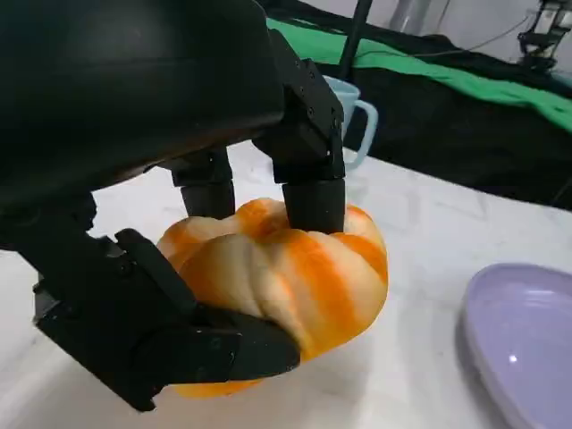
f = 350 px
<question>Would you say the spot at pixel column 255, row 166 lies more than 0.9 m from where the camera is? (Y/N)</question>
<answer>N</answer>
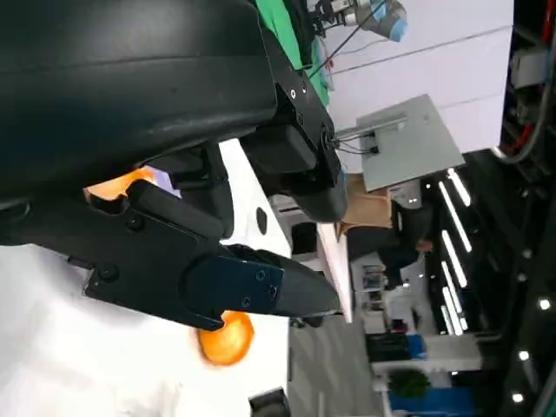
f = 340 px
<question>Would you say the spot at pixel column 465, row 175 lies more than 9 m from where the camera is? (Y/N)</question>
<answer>N</answer>
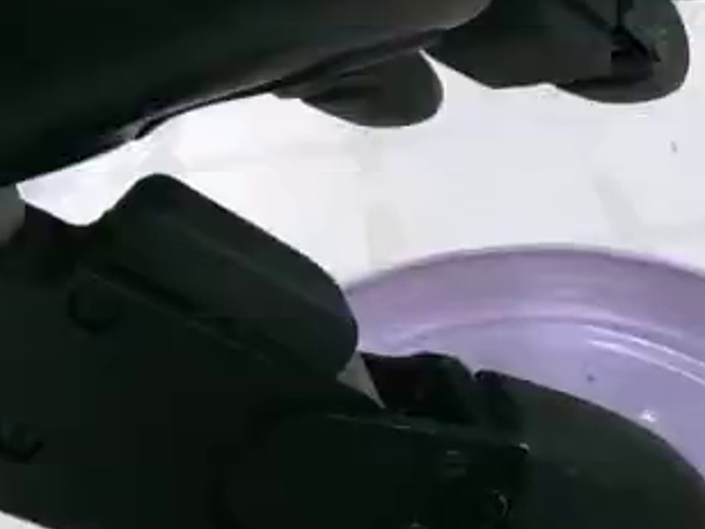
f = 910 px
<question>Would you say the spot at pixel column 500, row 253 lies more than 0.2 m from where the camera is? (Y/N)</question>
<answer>Y</answer>
